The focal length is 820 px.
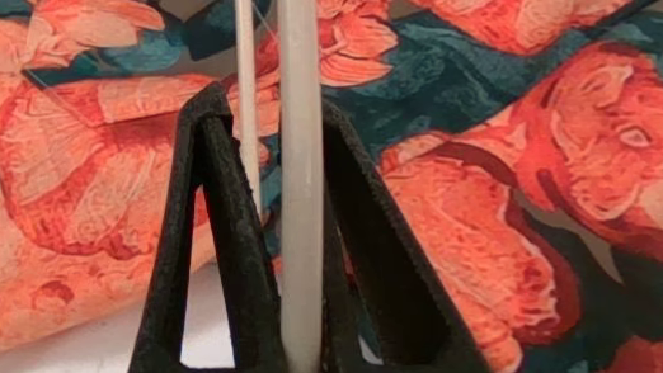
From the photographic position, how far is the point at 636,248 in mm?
209

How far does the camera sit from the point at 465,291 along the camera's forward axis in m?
0.203

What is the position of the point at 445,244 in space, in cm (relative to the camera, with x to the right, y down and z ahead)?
(2.7, 1.4, 20.9)

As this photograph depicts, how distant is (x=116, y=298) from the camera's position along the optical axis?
226 mm

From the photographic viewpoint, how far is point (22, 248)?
23.9 cm

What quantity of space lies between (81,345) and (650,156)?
0.531 ft

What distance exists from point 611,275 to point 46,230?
155 millimetres

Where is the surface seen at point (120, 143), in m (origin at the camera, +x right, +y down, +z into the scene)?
(-0.067, -0.014, 0.253)

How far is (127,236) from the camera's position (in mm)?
234

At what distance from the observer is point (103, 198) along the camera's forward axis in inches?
9.53

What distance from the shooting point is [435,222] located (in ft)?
0.698

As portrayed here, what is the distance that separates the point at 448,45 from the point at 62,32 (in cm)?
14.4

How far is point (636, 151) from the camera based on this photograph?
0.738ft

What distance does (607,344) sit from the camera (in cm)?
19.2

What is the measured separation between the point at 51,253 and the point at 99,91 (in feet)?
0.205

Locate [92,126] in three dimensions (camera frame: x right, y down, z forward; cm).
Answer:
(-7.9, -2.0, 25.9)
